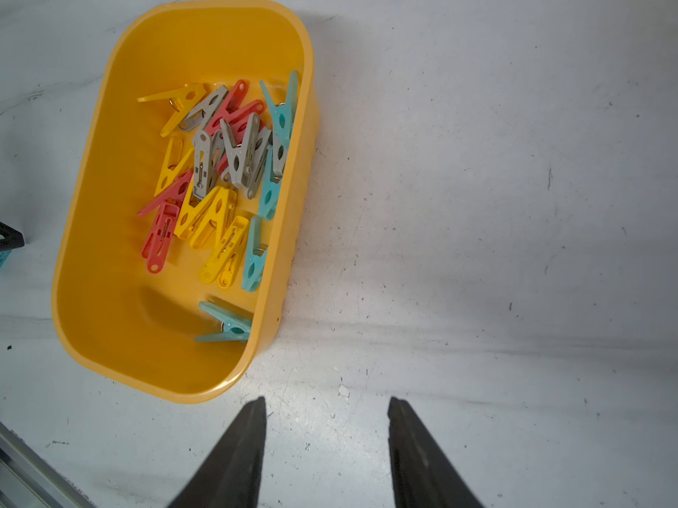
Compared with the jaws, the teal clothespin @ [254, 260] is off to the left.
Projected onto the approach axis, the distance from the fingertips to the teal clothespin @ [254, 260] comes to 5 inches.
